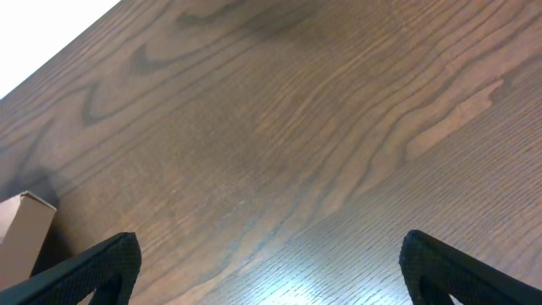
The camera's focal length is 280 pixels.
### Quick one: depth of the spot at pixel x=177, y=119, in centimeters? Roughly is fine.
Depth: 32 cm.

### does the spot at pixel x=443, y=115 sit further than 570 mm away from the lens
no

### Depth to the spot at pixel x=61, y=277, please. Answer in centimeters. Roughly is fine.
The spot at pixel x=61, y=277 sits about 6 cm away.

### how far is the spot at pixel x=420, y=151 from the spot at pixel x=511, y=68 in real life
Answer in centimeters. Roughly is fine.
Around 12 cm, point to point.

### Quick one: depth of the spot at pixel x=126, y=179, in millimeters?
329 mm.

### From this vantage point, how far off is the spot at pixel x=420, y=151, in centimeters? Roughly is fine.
About 29 cm from the camera.

